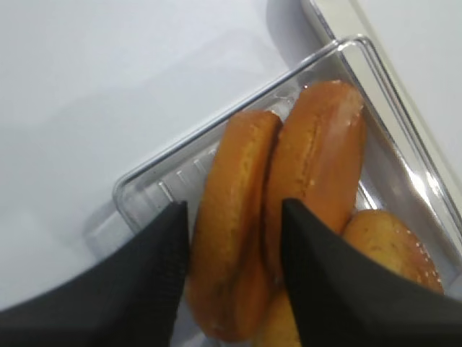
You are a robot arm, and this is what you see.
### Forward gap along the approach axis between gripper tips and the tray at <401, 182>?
Roughly 8.5 cm.

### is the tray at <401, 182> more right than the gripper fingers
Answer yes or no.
Yes.

